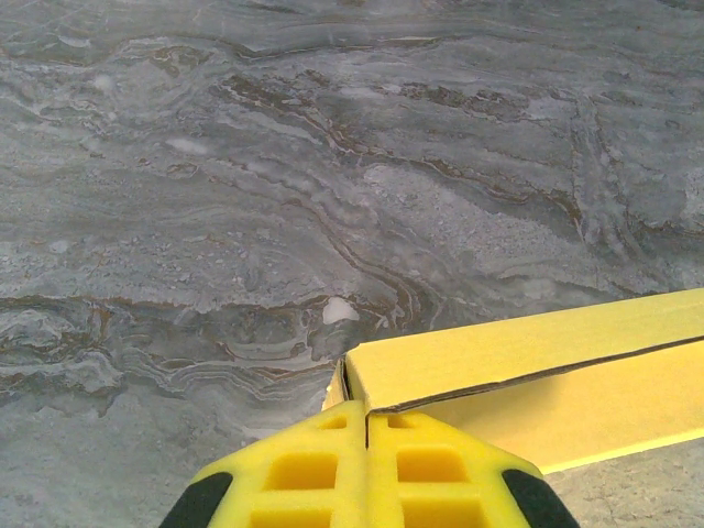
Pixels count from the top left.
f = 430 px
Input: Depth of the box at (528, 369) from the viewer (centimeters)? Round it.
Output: Somewhere near 10 centimeters.
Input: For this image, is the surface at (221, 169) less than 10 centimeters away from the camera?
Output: no
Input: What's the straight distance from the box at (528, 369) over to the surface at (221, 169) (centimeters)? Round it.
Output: It comes to 28 centimeters.
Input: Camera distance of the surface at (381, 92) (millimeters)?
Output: Around 388 millimeters.
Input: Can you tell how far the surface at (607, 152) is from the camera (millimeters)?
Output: 371 millimeters, roughly.
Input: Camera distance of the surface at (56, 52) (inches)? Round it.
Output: The camera is 15 inches from the surface at (56, 52).
